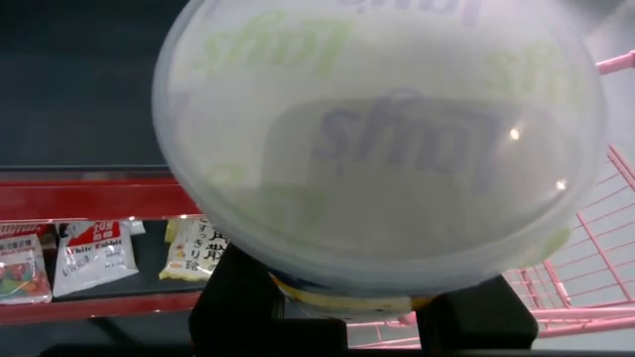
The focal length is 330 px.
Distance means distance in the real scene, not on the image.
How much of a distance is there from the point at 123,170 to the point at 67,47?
170 mm

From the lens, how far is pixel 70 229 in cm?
59.2

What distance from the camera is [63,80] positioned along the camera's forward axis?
29.4 cm

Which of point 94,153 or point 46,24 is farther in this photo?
point 46,24

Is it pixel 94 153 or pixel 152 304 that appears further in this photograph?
pixel 152 304

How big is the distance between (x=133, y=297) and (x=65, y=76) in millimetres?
434

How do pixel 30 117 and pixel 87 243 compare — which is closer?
pixel 30 117

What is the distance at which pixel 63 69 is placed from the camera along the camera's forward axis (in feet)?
0.99

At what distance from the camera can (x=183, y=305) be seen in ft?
2.01

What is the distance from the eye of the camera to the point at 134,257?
615 mm

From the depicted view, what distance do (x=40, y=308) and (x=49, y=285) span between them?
0.04 metres

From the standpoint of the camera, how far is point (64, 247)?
0.58 metres

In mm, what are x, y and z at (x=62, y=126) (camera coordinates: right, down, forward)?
(-207, -44, 267)

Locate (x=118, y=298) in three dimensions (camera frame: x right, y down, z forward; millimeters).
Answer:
(-351, 214, 583)

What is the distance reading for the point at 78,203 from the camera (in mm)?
248

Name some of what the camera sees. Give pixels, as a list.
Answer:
- pink wire cart [605, 238]

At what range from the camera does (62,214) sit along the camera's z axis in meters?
0.25

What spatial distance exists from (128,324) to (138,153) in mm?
879
